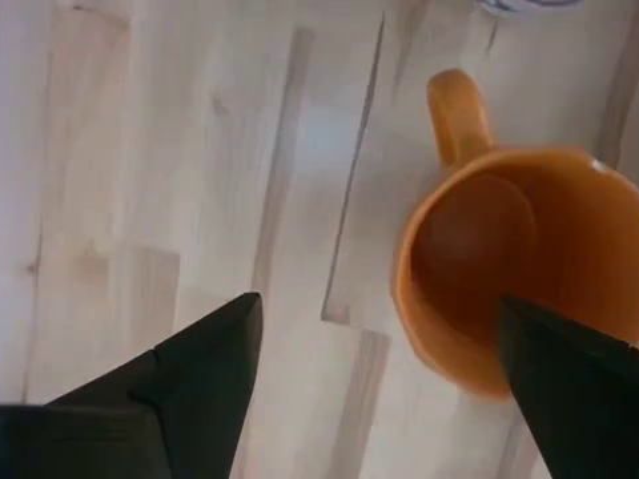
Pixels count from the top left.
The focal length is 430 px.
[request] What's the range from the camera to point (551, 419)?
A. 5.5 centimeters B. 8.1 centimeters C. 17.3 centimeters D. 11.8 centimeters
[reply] B
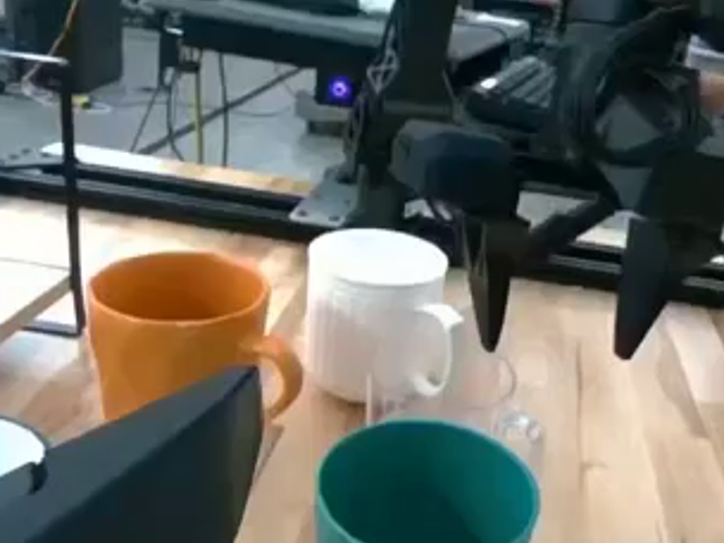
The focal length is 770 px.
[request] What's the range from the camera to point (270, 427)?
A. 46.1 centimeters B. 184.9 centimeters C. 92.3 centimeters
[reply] A
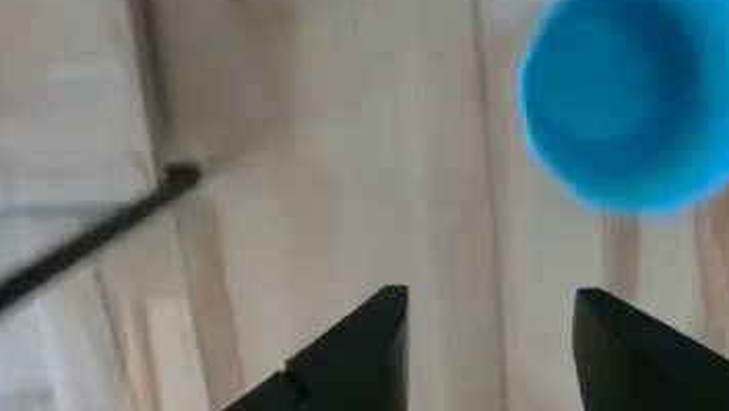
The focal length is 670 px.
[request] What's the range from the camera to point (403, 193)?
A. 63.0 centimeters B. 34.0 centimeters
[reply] B
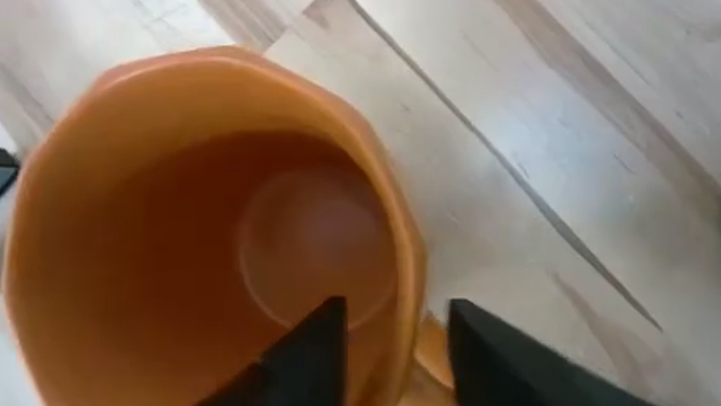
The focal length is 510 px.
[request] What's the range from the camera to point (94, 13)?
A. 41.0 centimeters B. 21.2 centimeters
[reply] B
